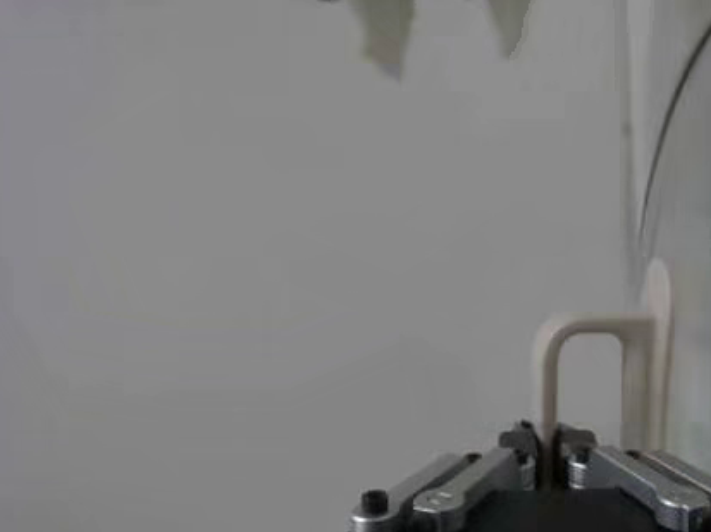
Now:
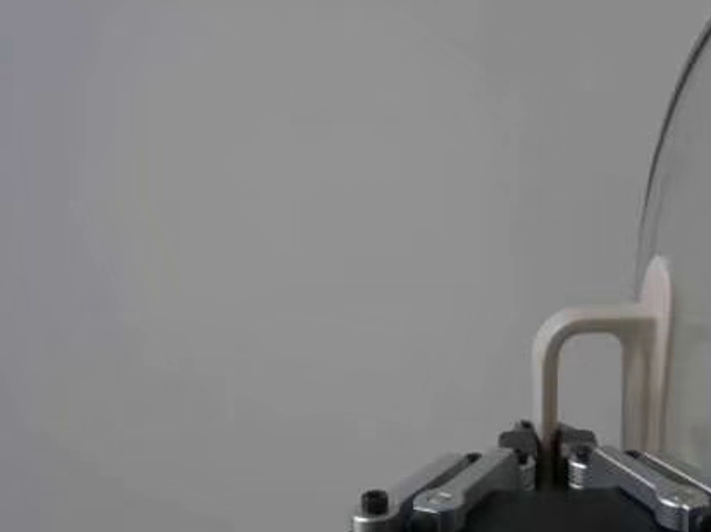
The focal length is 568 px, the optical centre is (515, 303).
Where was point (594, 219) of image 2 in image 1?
[230, 47]
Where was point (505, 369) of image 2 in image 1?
[166, 222]
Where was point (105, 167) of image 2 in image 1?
out of view
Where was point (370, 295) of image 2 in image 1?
out of view
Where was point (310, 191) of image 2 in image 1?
out of view
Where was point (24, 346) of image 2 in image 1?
out of view
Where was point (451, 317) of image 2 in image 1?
[97, 172]
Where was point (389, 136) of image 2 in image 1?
out of view
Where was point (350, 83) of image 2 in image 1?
out of view
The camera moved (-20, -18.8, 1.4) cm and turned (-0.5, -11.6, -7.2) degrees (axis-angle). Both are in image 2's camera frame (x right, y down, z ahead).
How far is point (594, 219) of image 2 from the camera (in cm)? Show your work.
Same point in image 1: (230, 47)
Lens distortion: small
Without the rotation = (230, 47) rotated by (0.5, 11.6, 7.2) degrees = (393, 34)
Parallax in x = 393 - 594 = -201 px
Pixels from centre = 393 - 515 = -122 px
Depth = (focal length * move right - pixels from centre * move ahead) / parallax = (568 * (-20) - (-122) * 1.4) / (-201) = (-11360 - (-170.8)) / (-201) = -11189.2 / (-201) = 55.7 cm
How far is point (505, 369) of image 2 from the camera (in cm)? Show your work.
Same point in image 1: (166, 222)
Lens distortion: small
Without the rotation = (166, 222) rotated by (0.5, 11.6, 7.2) degrees = (320, 192)
Parallax in x = 320 - 505 = -185 px
Pixels from centre = 320 - 515 = -195 px
Depth = (focal length * move right - pixels from centre * move ahead) / parallax = (568 * (-20) - (-195) * 1.4) / (-185) = (-11360 - (-273)) / (-185) = -11087 / (-185) = 59.9 cm
